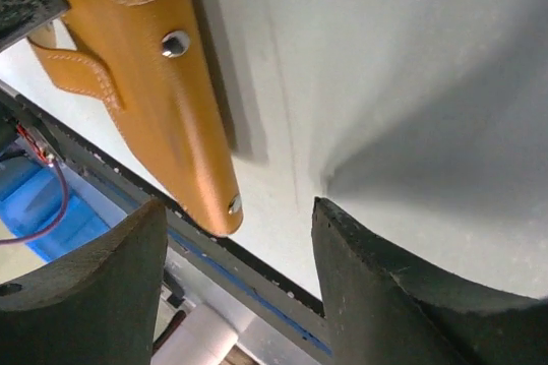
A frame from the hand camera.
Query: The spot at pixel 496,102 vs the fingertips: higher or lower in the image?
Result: higher
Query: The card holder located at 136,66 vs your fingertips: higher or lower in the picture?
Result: higher
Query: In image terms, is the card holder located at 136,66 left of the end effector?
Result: yes
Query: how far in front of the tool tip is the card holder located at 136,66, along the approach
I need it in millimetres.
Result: ~18 mm
